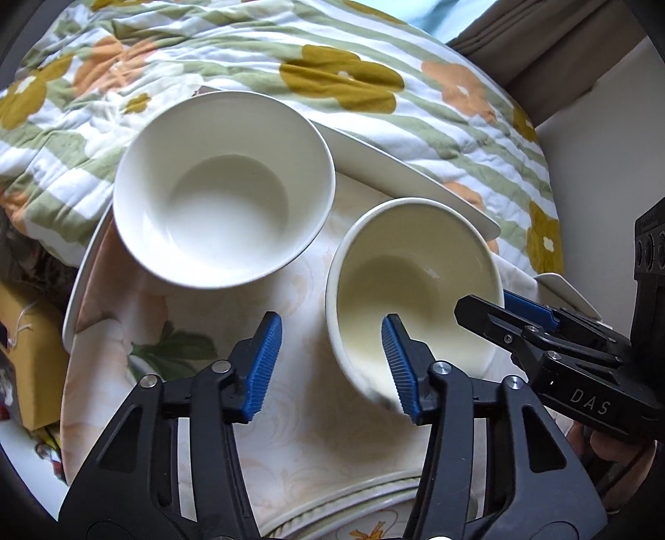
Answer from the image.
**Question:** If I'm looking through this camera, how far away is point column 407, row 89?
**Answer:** Looks like 514mm.

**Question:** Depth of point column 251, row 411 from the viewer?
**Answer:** Estimated at 67mm.

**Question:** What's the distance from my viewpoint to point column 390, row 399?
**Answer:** I'd say 100mm.

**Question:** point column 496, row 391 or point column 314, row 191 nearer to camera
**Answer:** Looks like point column 496, row 391.

